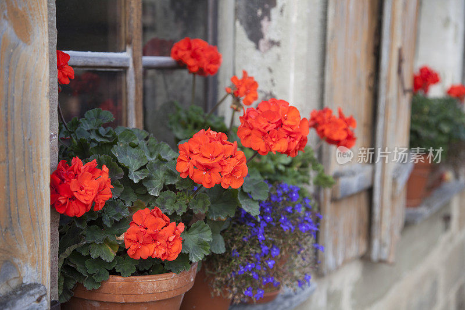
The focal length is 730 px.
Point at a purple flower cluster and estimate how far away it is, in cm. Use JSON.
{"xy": [259, 234], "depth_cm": 131.9}
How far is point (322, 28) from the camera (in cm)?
168.0
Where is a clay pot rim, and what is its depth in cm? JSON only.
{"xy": [148, 277], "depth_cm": 113.0}
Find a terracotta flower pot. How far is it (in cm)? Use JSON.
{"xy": [418, 183], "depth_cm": 249.6}
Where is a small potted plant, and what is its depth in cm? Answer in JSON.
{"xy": [140, 210], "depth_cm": 109.2}
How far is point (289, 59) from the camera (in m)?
1.615
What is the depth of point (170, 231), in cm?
108.4
